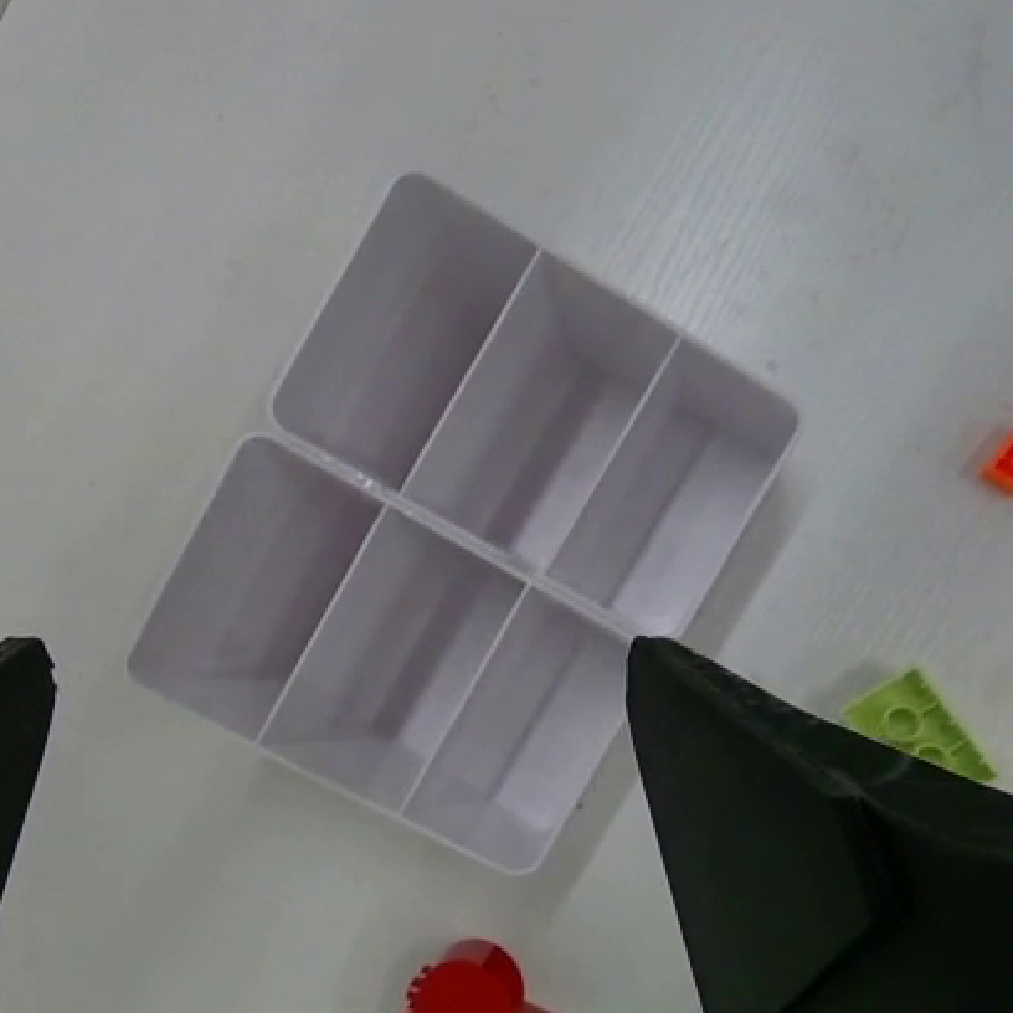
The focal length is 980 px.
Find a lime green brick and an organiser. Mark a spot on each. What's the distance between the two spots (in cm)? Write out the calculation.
Lime green brick: pixel (900, 713), depth ~ 35.3 cm
Organiser: pixel (507, 477), depth ~ 41.8 cm
Offset in the image plane ~ 16.3 cm
Depth offset = 41.8 - 35.3 = 6.5 cm
Distance = sqrt(offset in the image plane**2 + depth offset**2) = sqrt(16.3**2 + 6.5**2) = 17.5 cm
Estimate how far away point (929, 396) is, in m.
0.38
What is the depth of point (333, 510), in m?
0.40
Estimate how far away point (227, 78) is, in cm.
48.9
